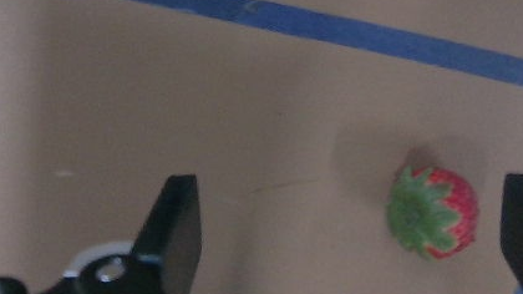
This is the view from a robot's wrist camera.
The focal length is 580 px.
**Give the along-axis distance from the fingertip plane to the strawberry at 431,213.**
~3.1 centimeters

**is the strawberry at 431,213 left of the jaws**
No

